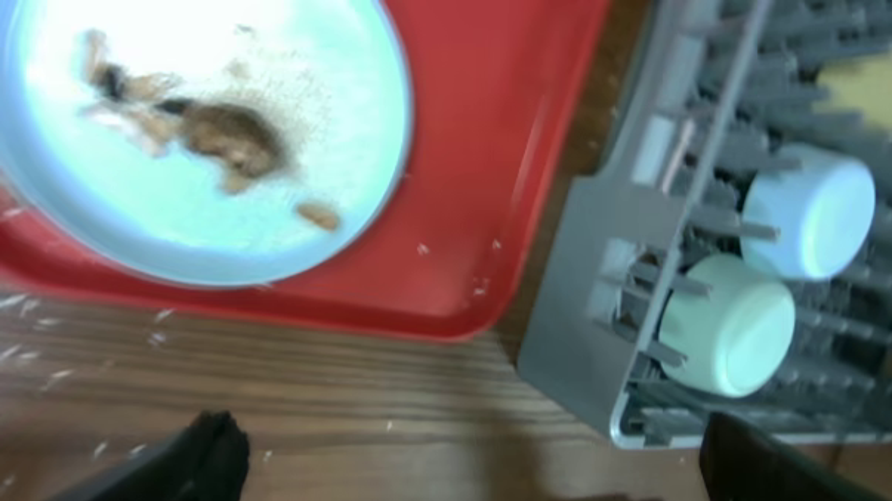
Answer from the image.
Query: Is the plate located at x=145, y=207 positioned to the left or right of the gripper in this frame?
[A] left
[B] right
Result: [A] left
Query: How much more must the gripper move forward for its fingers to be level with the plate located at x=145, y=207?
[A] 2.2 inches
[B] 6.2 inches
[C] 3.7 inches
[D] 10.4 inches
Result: [B] 6.2 inches
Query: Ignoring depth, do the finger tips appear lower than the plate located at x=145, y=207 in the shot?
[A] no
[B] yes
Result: [B] yes
